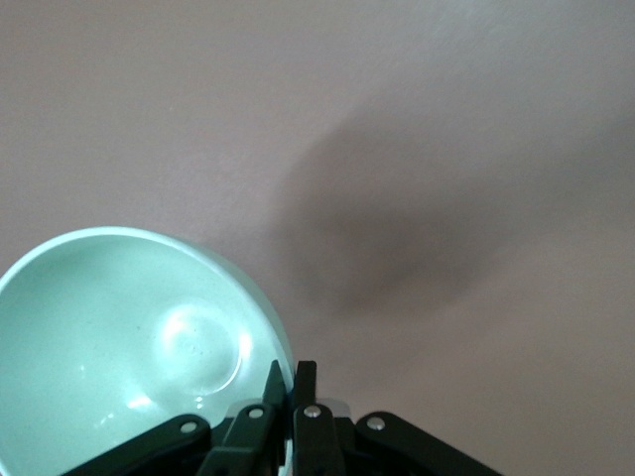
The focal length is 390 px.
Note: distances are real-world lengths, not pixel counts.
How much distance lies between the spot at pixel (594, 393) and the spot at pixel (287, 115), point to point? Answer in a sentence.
It's about 27.8 cm.
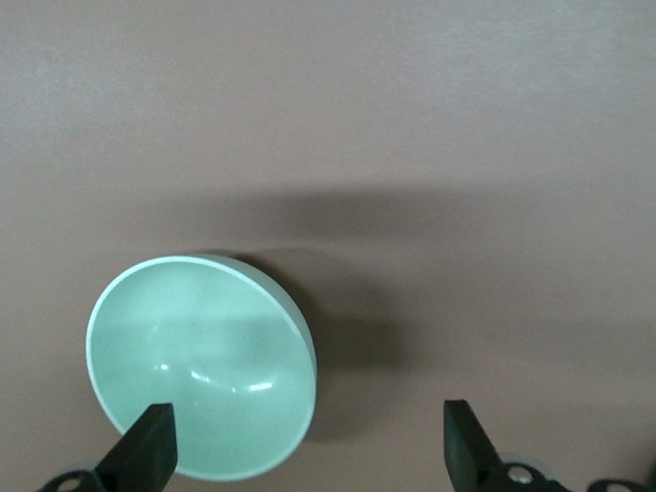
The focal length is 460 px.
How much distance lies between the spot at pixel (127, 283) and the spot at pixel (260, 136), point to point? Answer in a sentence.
It's about 11.2 cm.
